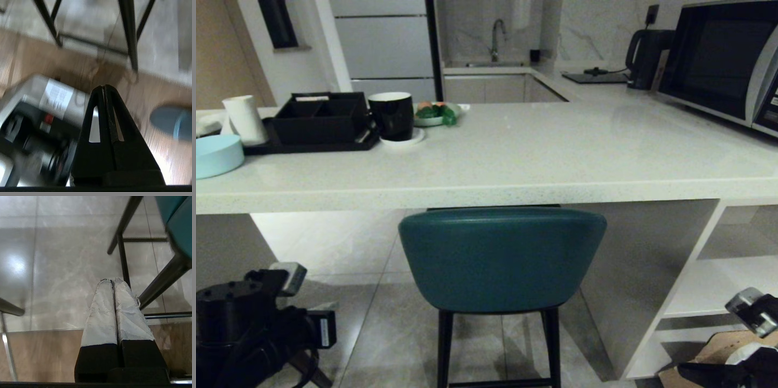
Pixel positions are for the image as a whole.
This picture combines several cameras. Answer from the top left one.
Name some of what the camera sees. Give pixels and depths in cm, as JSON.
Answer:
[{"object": "blue slipper", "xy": [190, 128], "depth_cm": 59.3}, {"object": "brown wood-look floor", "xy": [31, 66], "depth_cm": 90.1}]

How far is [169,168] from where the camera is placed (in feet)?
2.40

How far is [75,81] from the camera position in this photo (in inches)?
33.28

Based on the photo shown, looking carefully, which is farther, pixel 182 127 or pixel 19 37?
pixel 19 37

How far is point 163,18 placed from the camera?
31.23 inches

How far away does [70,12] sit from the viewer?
0.89 m

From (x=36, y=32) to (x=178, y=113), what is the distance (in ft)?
2.60

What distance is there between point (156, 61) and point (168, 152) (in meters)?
0.40

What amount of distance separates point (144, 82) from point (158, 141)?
265 mm

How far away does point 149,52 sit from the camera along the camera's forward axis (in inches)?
31.11

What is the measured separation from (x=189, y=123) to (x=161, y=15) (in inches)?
19.73

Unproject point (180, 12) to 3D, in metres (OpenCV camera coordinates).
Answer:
(0.377, -0.375, 0.781)

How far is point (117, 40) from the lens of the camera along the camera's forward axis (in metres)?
0.82

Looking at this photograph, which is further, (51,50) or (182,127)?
(51,50)

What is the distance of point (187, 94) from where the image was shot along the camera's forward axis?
74.4 cm

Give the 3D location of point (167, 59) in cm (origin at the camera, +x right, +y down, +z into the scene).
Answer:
(31.3, -16.0, 77.0)

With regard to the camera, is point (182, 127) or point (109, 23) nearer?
point (182, 127)

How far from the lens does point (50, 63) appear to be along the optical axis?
2.893ft
